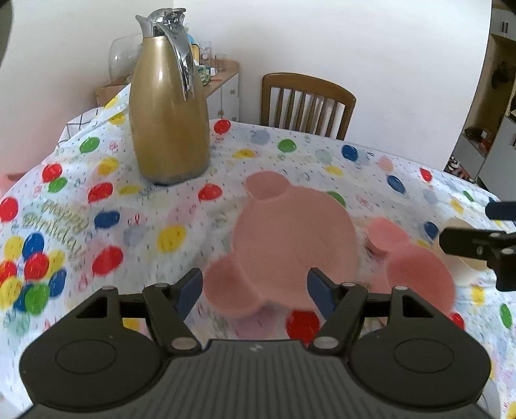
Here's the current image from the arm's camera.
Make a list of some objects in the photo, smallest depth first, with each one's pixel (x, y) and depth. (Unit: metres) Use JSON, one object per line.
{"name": "pink bowl", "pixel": [224, 287], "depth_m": 0.252}
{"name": "pink bowl", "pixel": [415, 267], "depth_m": 0.260}
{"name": "gold thermos jug", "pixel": [168, 113], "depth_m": 0.319}
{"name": "pink bowl", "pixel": [383, 236], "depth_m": 0.322}
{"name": "pink plate", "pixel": [285, 230], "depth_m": 0.342}
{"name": "white cabinet", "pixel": [223, 102], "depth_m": 0.908}
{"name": "drinking glass", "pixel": [204, 47], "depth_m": 0.963}
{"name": "drinking glass", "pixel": [220, 59], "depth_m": 0.996}
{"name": "wooden chair", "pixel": [316, 93], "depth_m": 0.999}

